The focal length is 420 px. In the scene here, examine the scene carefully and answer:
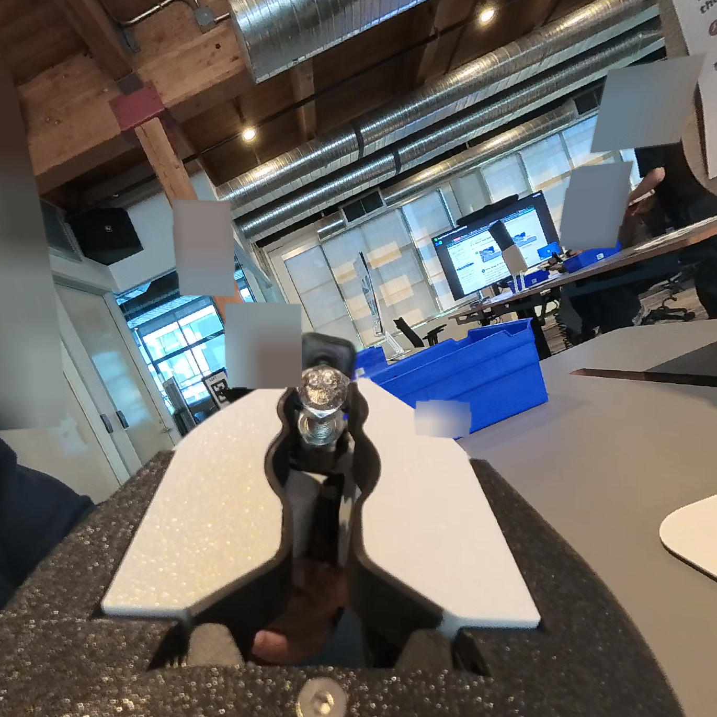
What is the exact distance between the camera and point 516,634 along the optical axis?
6.0 centimetres

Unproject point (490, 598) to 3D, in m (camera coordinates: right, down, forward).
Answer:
(0.021, 0.038, 0.065)

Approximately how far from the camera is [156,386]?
160.78 inches

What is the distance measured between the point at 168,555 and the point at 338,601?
0.174 m

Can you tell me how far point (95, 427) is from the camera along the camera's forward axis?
290.1 centimetres

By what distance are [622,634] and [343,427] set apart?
0.092 metres

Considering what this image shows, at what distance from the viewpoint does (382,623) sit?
0.068 m

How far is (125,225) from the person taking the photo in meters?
4.244

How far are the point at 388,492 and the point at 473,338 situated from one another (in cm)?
64.4

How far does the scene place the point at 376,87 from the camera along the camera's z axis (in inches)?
197.89

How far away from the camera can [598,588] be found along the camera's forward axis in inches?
2.70

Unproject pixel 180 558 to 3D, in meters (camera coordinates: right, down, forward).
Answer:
(-0.030, 0.034, 0.064)

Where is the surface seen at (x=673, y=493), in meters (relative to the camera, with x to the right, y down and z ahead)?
(0.185, 0.084, 0.263)

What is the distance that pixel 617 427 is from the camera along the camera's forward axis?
0.388 m

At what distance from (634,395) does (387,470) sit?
0.446 metres

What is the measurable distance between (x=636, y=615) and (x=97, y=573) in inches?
8.62

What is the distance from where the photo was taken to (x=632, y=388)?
470 mm
